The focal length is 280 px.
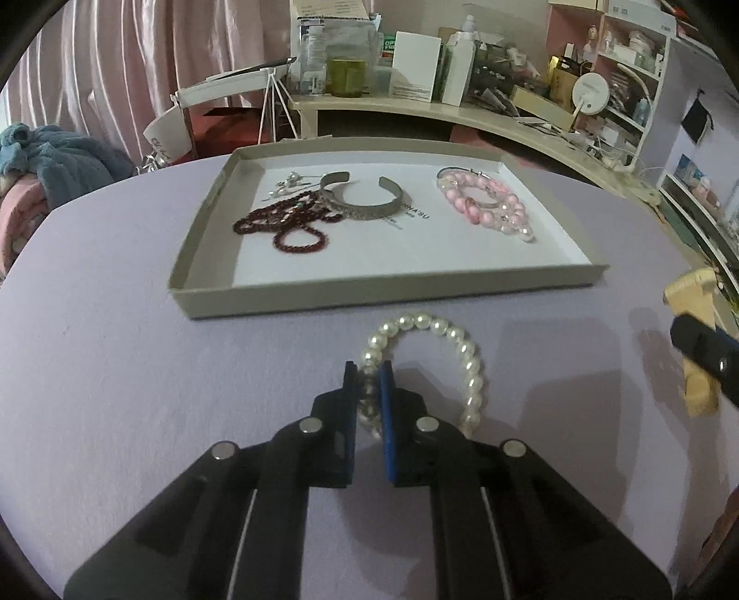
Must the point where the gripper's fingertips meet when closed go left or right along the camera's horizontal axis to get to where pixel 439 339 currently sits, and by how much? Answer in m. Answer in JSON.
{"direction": "right", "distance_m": 0.038}

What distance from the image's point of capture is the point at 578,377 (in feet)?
0.44

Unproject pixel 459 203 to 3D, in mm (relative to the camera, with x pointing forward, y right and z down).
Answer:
(219, 76, -82)

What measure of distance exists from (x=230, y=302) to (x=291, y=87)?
2.039 feet

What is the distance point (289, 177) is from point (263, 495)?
0.818ft

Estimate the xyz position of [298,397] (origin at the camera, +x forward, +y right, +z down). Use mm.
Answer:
(123, -32, 44)

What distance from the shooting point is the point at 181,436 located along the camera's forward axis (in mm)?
103

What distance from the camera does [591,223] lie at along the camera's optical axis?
0.26 metres

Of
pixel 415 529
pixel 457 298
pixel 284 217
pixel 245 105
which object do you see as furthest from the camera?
pixel 245 105

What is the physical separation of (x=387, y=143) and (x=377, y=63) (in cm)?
47.7

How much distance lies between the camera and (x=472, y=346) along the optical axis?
140 mm

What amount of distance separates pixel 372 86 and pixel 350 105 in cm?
12.4

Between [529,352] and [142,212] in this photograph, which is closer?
[529,352]

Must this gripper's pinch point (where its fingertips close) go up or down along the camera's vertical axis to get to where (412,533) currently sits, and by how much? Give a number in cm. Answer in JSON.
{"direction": "down", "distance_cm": 6.0}

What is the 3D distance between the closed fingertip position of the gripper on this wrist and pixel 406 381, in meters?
0.02

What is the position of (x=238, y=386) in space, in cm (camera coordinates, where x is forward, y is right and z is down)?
(12.3, -6.3, 4.1)

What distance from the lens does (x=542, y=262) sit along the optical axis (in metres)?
0.19

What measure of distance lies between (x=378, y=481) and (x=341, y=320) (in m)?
0.08

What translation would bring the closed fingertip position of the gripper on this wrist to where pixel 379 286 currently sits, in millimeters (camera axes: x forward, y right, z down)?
(12, 6, -42)

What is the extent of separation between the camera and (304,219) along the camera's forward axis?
0.648ft

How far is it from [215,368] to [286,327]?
44 mm

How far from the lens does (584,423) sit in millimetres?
116

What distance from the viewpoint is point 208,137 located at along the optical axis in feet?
1.57

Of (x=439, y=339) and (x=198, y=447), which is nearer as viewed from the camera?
(x=198, y=447)

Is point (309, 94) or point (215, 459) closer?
point (215, 459)

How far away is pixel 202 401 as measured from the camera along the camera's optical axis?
0.379 feet

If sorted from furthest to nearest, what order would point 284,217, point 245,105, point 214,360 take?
point 245,105 → point 284,217 → point 214,360
